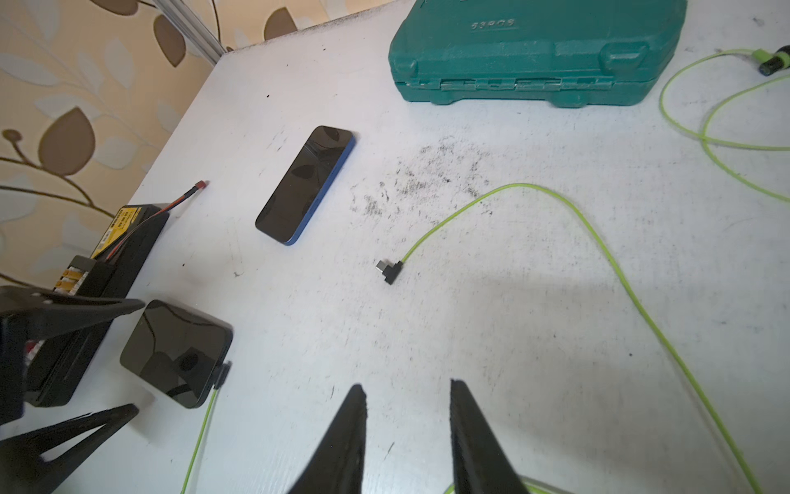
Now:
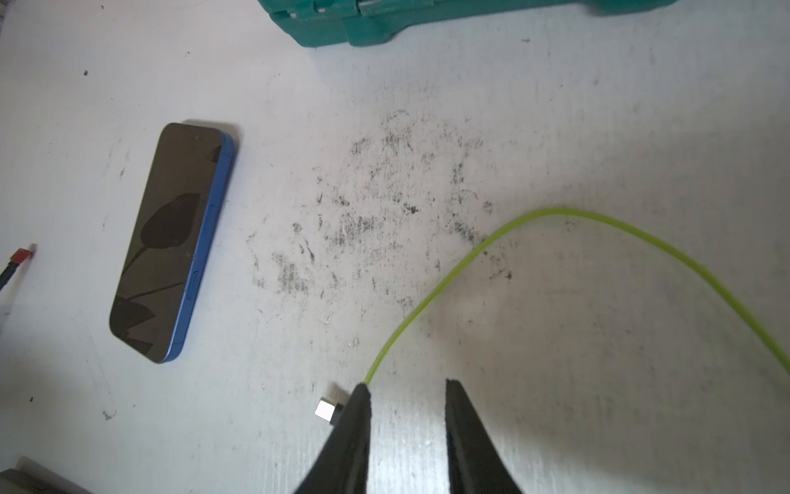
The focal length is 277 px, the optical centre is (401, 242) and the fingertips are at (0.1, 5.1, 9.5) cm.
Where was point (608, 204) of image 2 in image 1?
[544, 185]
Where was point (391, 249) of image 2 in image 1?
[432, 197]
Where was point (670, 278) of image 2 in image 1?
[566, 218]
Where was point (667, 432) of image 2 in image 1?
[553, 283]
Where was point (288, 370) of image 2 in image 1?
[361, 252]
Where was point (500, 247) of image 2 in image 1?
[489, 200]
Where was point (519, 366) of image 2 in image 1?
[488, 253]
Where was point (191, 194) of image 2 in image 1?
[327, 159]
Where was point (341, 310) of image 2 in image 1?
[398, 224]
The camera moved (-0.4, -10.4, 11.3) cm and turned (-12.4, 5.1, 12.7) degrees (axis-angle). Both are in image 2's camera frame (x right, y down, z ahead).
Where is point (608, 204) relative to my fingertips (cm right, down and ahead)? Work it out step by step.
Match in image 1: (544, 185)
Lens distortion: small
Without the rotation = (544, 185) rotated by (12.4, -5.1, -12.7) degrees = (501, 93)
Shift in y = 93 − 204 = -111 px
Pixels from centre = 93 − 242 = -149 px
Depth = (focal length × move down − pixels from centre × move ahead) ÷ shift = (277 × (-10.4) − (-149) × 11.3) ÷ (-111) = (-2880.8 − (-1683.7)) ÷ (-111) = -1197.1 ÷ (-111) = 10.8 cm
Right of the camera = (x − centre x) × depth ÷ focal length = (608 − 401) × 10.8 ÷ 277 = 8.1 cm
Down from the camera = (y − centre y) × depth ÷ focal length = (204 − 242) × 10.8 ÷ 277 = -1.5 cm
Offset = (right, down, depth) − fingertips = (8.1, -1.5, 10.8) − (0.1, 5.1, 9.5) = (8.0, -6.6, 1.3) cm
Between the fingers? no
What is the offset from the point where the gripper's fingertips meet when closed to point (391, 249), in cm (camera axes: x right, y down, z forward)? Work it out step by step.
Match in image 1: (432, 197)
Lens distortion: small
Without the rotation = (432, 197) rotated by (12.4, -5.1, -12.7) degrees = (390, 130)
Shift in y = 130 − 249 = -119 px
Pixels from centre = 130 − 242 = -112 px
Depth = (focal length × move down − pixels from centre × move ahead) ÷ shift = (277 × (-10.4) − (-112) × 11.3) ÷ (-119) = (-2880.8 − (-1265.6)) ÷ (-119) = -1615.2 ÷ (-119) = 13.6 cm
Right of the camera = (x − centre x) × depth ÷ focal length = (391 − 401) × 13.6 ÷ 277 = -0.5 cm
Down from the camera = (y − centre y) × depth ÷ focal length = (249 − 242) × 13.6 ÷ 277 = 0.3 cm
Offset = (right, down, depth) − fingertips = (-0.5, 0.3, 13.6) − (0.1, 5.1, 9.5) = (-0.6, -4.8, 4.1) cm
Between the fingers? no
